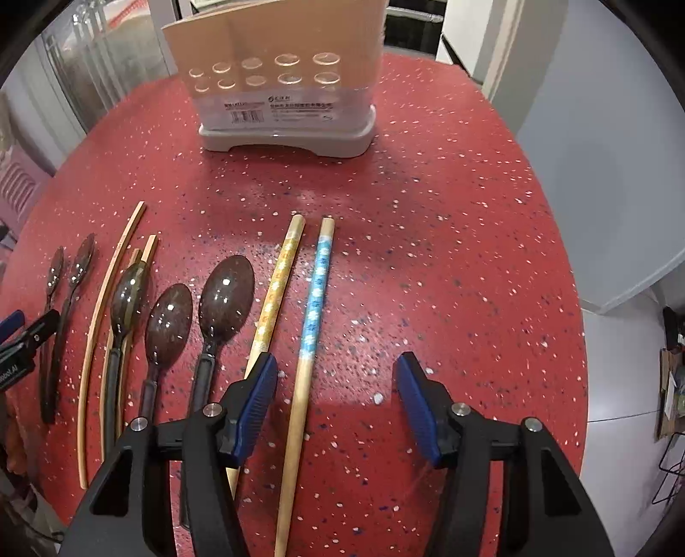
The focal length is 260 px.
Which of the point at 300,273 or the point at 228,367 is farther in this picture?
the point at 300,273

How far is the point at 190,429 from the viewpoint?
0.215ft

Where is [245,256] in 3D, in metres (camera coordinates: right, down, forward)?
(-0.055, -0.022, 0.153)

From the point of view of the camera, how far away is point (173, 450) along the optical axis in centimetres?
6.3

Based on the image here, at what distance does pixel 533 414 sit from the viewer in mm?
113

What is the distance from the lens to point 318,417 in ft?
0.39

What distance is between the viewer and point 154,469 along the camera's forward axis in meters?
0.05

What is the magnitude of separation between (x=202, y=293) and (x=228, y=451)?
0.339ft

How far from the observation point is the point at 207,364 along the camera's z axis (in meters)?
0.13

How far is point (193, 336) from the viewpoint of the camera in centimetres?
13.5

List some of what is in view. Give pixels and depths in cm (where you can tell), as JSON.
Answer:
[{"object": "yellow-patterned chopstick", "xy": [278, 287], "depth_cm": 14.0}, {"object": "beige utensil holder", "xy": [282, 85], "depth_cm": 13.6}, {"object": "blue-patterned chopstick", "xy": [315, 295], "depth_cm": 14.0}, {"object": "white cabinet", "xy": [599, 171]}]

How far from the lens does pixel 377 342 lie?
0.440ft

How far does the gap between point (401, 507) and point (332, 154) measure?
23.9 cm

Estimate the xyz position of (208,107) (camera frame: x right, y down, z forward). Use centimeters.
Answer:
(-10.6, -15.4, 15.9)

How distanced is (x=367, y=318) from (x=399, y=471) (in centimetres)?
8.4

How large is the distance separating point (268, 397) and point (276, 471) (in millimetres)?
44

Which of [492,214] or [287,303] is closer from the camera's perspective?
[287,303]

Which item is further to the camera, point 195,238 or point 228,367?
point 195,238
